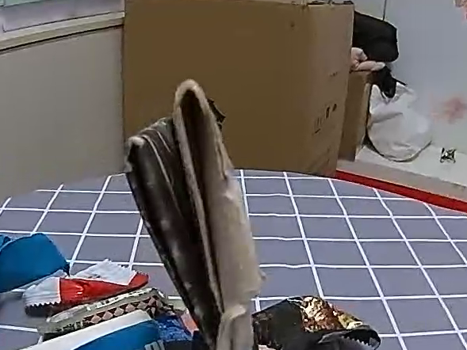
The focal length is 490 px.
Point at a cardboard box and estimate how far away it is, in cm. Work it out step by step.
Pixel: (361, 82)
Opposite edges: (351, 160), (361, 71)
Span in pixels = sqrt((361 - 351)^2 + (160 - 71)^2) = 90 px
True span ≈ 24.6 cm
Depth = focal length * true span / span in pixels = 490 * 24.6 / 90 = 133.9 cm
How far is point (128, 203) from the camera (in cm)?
37.4
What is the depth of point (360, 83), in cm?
123.6
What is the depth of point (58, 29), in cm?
88.6
